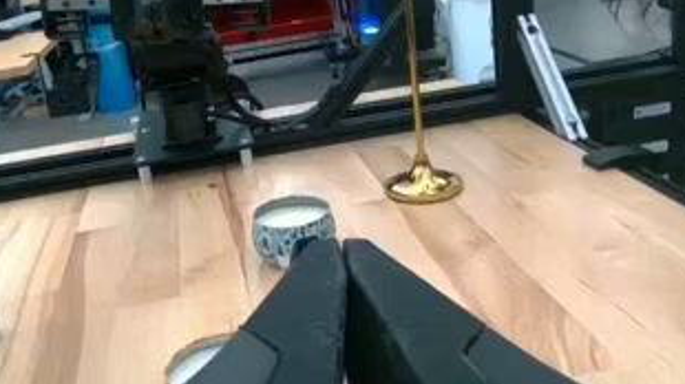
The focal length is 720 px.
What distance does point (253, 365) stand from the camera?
6.7 centimetres

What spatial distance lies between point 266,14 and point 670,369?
1.304 ft

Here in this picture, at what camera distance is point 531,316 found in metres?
0.445

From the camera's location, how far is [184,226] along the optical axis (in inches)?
24.37

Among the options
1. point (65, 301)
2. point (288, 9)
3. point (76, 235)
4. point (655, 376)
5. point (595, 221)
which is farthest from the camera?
point (288, 9)

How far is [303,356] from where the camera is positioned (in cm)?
6.9

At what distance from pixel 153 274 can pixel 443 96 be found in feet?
1.402

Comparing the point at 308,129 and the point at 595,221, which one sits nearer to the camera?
the point at 595,221

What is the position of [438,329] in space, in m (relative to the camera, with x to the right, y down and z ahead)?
(0.010, 0.014, 0.075)

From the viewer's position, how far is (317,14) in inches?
187.26

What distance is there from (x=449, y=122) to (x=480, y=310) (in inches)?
15.05

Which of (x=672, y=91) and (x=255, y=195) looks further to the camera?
(x=672, y=91)

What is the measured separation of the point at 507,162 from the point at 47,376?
1.452 feet

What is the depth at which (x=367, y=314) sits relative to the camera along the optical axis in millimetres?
83

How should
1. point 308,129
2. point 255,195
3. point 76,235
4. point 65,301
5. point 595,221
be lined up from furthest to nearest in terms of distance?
point 308,129
point 255,195
point 76,235
point 595,221
point 65,301

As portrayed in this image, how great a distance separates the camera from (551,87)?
0.752 m

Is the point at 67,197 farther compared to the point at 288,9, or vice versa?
the point at 288,9

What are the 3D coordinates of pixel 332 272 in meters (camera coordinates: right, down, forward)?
(-0.002, 0.010, 0.091)

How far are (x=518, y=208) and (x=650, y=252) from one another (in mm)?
112

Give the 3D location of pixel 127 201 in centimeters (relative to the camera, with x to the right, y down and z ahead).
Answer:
(-21.1, 1.0, 68.3)

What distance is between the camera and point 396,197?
62.7 centimetres

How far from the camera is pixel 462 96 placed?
83.5 centimetres
